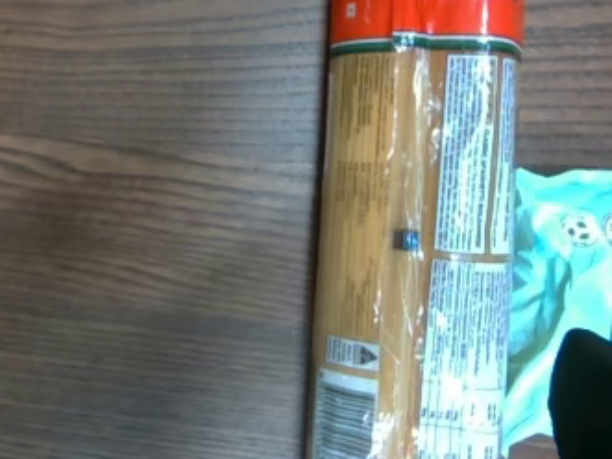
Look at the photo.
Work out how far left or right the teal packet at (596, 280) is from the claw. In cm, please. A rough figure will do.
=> My estimate is 15 centimetres to the right.
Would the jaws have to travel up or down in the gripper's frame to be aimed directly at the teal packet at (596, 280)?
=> You'd move down.
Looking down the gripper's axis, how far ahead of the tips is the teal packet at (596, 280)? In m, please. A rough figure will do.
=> Approximately 0.12 metres.
